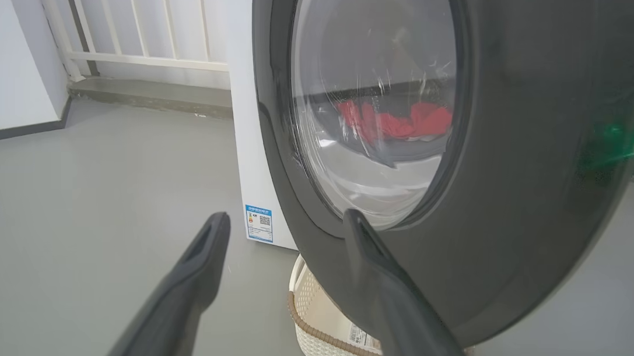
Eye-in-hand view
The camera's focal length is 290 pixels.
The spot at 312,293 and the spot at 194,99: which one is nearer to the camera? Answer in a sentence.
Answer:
Of the spot at 312,293 and the spot at 194,99, nearest the camera position is the spot at 312,293.
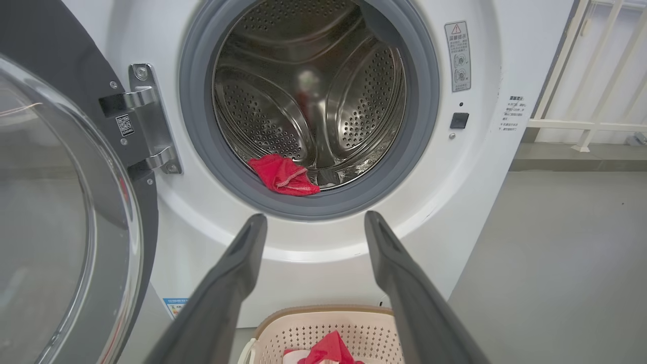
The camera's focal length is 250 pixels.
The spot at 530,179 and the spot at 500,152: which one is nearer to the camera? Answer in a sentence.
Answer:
Of the spot at 530,179 and the spot at 500,152, nearest the camera position is the spot at 500,152.
